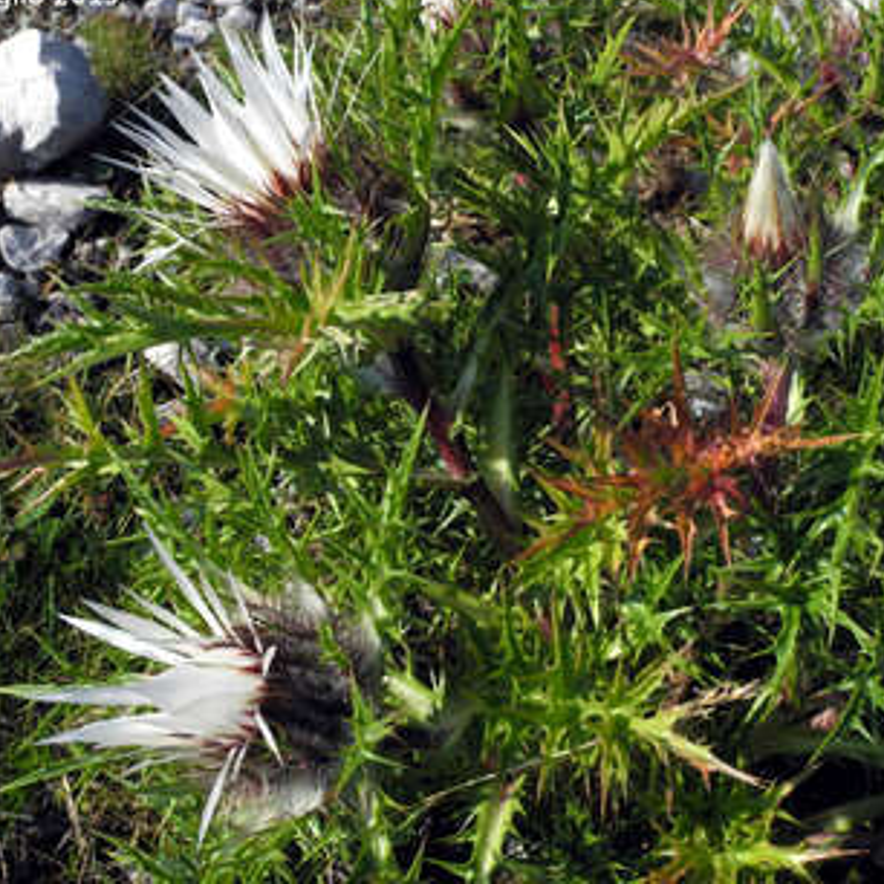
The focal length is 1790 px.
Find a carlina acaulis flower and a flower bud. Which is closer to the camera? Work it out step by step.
Carlina acaulis flower: at (229, 691), depth ≈ 38.6 cm
Flower bud: at (772, 212), depth ≈ 42.5 cm
Compare the depths: 38.6 < 42.5
Closer: carlina acaulis flower
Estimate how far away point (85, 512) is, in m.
0.59
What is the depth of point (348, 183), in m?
0.43
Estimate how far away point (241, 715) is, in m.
0.39
